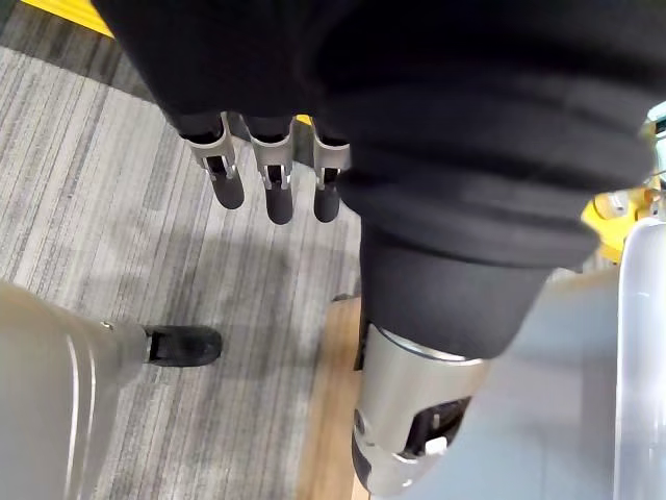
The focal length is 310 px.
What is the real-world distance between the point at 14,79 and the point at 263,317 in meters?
0.587

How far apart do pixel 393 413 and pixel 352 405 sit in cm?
58.6

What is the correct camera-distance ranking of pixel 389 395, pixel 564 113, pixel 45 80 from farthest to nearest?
pixel 45 80 > pixel 389 395 > pixel 564 113

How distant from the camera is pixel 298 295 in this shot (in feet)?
2.073

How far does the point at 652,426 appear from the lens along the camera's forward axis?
197 millimetres

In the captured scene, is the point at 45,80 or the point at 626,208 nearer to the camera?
the point at 45,80

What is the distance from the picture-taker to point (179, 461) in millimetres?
523

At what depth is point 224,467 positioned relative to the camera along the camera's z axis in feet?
1.787

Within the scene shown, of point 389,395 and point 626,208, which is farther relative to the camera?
point 626,208

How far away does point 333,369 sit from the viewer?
0.634 meters

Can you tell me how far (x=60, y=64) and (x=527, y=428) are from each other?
87.2 centimetres

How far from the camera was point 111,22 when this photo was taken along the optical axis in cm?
6.6

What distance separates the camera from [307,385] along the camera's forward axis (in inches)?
24.03

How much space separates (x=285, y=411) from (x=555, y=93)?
0.639 meters

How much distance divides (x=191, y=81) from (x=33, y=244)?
618 millimetres

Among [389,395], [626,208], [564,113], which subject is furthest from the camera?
[626,208]

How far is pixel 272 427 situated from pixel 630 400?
0.531 metres

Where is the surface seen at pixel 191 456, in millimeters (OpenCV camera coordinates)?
(-249, 327, 530)

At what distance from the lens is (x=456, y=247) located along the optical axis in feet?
0.202

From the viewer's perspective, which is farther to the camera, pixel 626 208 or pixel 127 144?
pixel 626 208

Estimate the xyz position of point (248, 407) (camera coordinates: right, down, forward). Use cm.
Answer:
(-16.7, 26.5, 57.0)

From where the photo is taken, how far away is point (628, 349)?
0.722 ft

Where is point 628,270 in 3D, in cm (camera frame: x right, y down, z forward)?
(20.6, 0.7, 22.6)
